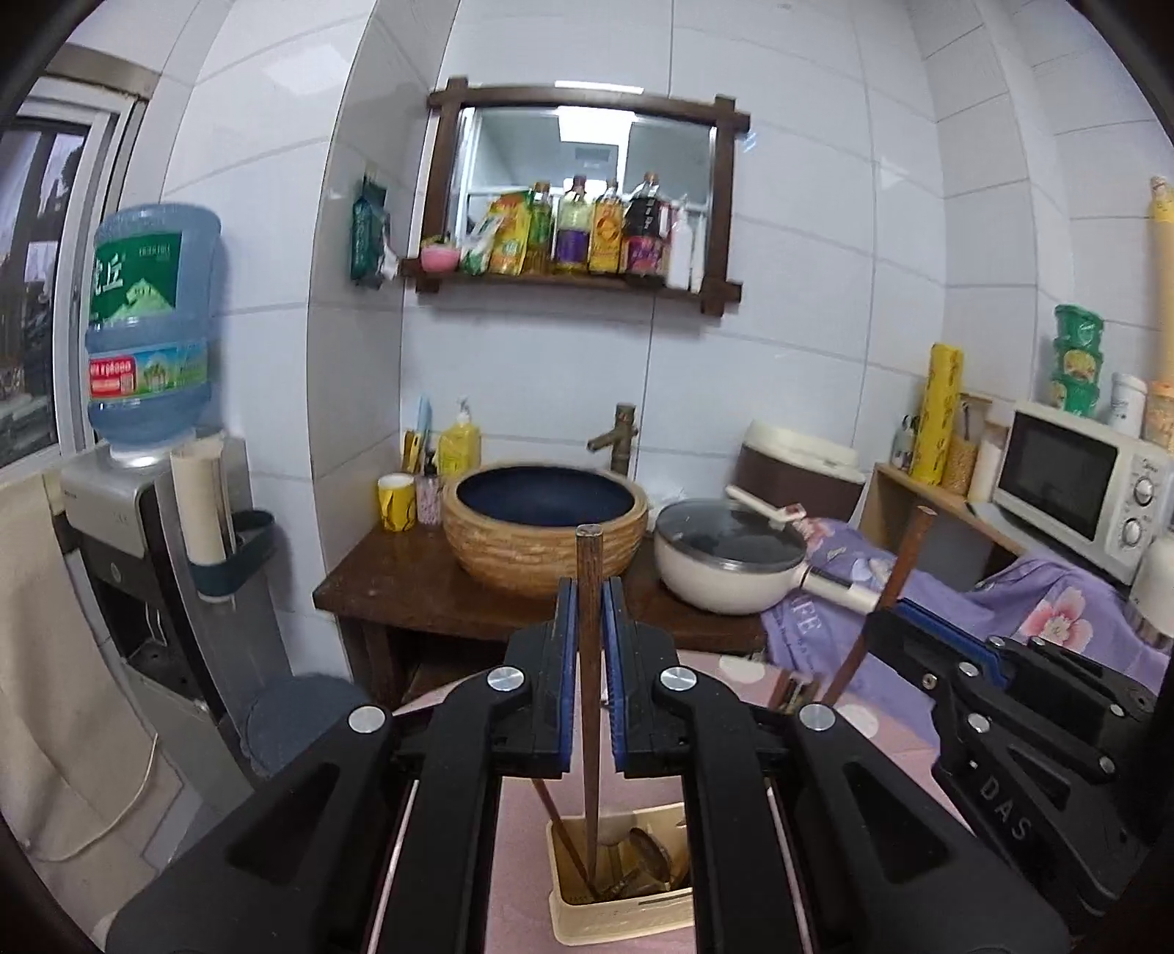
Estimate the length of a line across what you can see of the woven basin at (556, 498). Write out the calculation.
Actual size ≈ 33.7 cm
Edge pixels: (445, 530), (644, 530)
Size in the image = 644 - 445 = 199 px
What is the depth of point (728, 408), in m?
1.050
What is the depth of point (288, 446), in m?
0.653
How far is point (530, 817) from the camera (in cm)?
35.1
